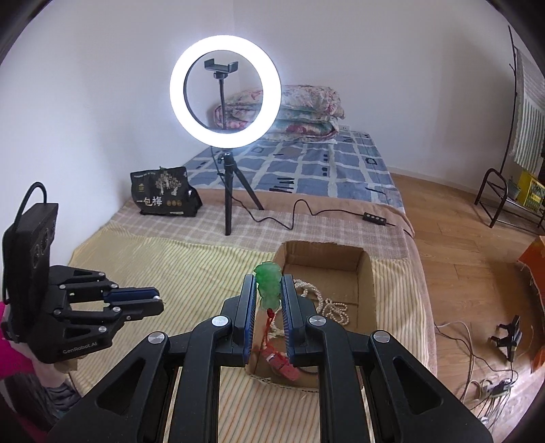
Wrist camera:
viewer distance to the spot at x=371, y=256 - 42.6 centimeters.
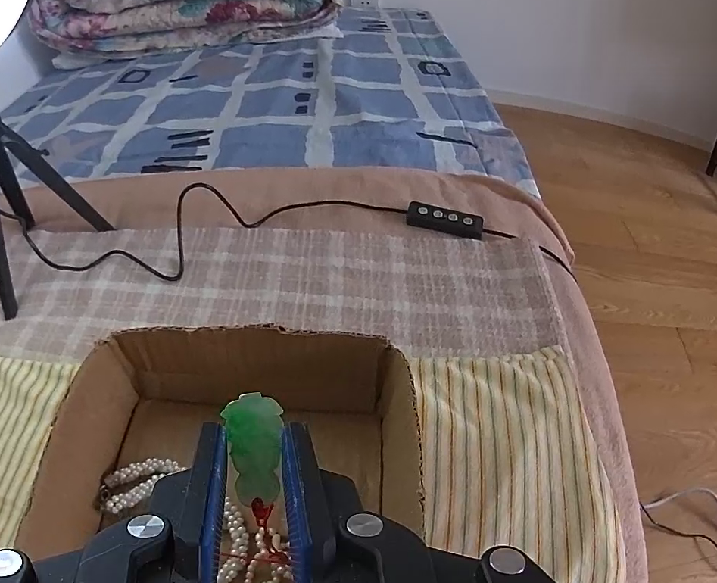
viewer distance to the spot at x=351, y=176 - 45.5 centimeters.
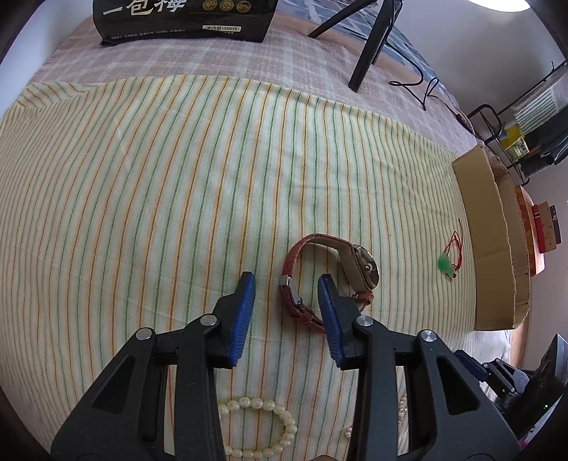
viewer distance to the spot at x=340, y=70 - 22.7 centimeters.
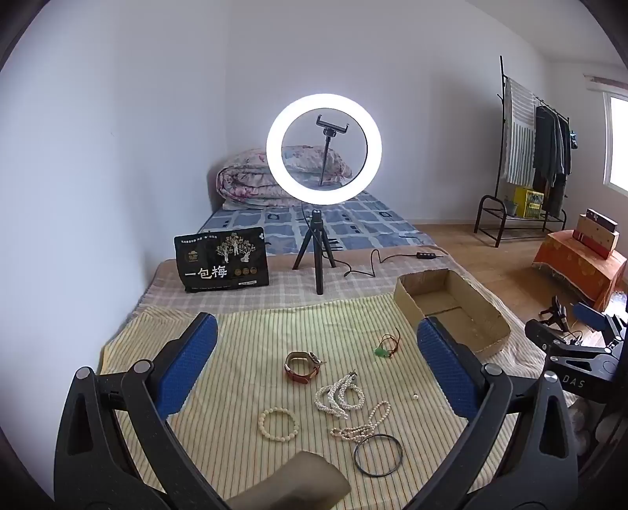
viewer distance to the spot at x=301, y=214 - 118.6 centimeters.
